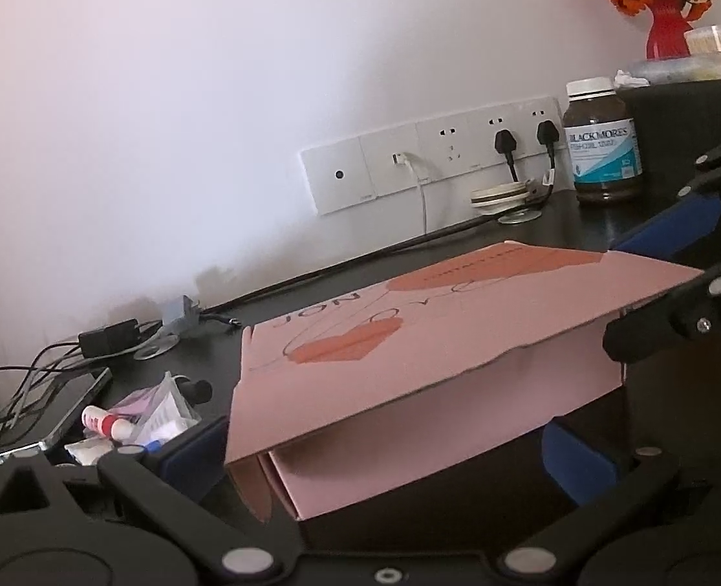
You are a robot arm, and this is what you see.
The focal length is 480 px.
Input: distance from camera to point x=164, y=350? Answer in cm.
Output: 47.8 cm.
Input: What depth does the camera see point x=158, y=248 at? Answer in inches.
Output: 22.9 in.
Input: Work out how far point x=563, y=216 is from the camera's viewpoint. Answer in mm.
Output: 563 mm.
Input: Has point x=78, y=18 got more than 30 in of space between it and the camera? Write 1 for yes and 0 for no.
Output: 0
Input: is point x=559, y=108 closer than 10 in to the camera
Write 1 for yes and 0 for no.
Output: 0
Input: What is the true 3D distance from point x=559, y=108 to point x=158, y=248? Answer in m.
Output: 0.636 m.
